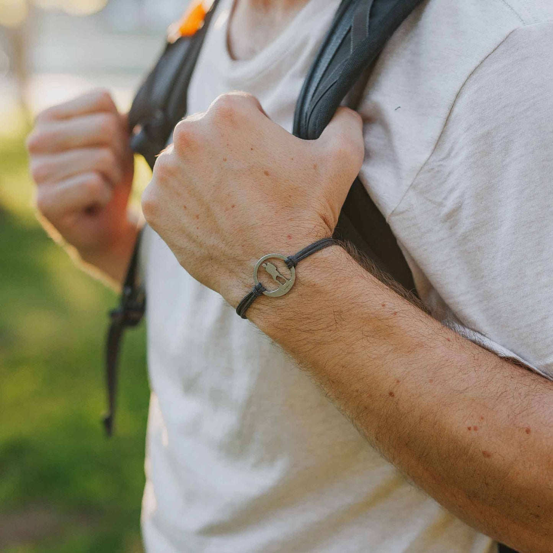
will need to grip the circular metal charm located at (275, 275), how wide is it
(in mm)
23 mm

need width of the black backpack strap located at (118, 326)
(in mm)
23 mm

Looking at this photo, what's the depth of the circular metal charm located at (275, 275)?
a. 197 mm b. 769 mm c. 310 mm d. 488 mm
d

